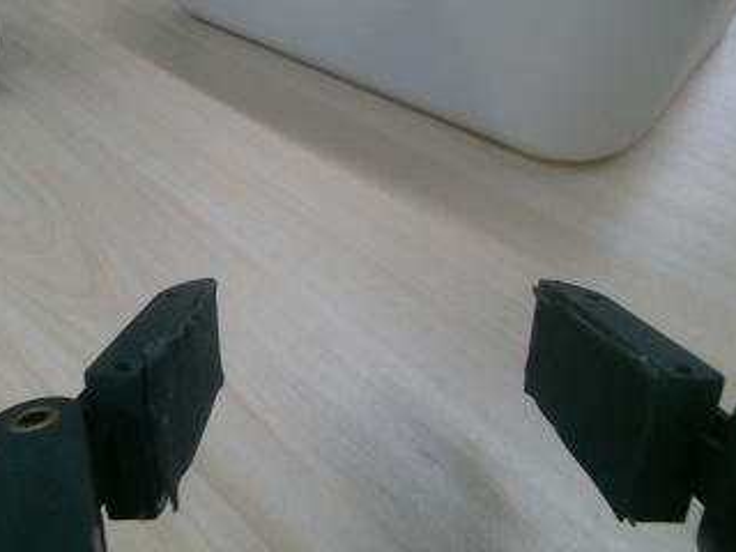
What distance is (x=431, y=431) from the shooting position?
0.442 ft

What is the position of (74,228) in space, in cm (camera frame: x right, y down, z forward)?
(-11.1, -1.8, 17.9)

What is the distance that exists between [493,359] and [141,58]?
23.1 centimetres

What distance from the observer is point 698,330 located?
0.15 metres

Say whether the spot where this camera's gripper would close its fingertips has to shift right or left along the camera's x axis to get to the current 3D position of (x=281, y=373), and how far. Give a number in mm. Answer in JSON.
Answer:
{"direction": "left", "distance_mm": 25}

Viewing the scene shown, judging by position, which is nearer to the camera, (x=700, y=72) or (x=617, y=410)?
(x=617, y=410)

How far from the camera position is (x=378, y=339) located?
15.1 cm

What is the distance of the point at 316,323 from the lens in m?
0.15

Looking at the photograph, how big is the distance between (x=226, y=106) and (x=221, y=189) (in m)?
0.05

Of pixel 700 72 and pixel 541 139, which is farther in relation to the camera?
pixel 700 72

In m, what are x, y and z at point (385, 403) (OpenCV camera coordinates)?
(0.005, 0.035, 0.139)

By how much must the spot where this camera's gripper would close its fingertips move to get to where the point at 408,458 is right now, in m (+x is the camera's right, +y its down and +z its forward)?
(0.011, 0.039, 0.018)

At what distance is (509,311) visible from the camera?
0.515 ft

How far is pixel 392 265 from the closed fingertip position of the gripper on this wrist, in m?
0.06

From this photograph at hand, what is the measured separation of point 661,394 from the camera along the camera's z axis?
0.07 meters

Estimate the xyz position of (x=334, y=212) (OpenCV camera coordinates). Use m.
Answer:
(-0.012, -0.023, 0.183)

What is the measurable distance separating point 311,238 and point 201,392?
0.318 ft

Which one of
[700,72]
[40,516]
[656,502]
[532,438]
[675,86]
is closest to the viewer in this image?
[40,516]

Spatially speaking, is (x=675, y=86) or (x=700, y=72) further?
(x=700, y=72)

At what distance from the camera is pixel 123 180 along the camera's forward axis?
0.639 ft

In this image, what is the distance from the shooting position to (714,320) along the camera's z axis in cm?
15.5

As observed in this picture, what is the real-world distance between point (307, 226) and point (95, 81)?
151mm

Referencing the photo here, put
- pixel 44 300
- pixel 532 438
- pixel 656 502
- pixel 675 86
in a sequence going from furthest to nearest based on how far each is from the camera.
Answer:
pixel 675 86 > pixel 44 300 > pixel 532 438 > pixel 656 502

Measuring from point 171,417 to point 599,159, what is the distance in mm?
184

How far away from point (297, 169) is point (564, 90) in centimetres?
9.8

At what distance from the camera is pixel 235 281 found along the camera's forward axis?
164 mm

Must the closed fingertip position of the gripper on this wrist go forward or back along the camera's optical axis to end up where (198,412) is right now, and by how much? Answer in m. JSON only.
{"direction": "back", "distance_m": 0.028}
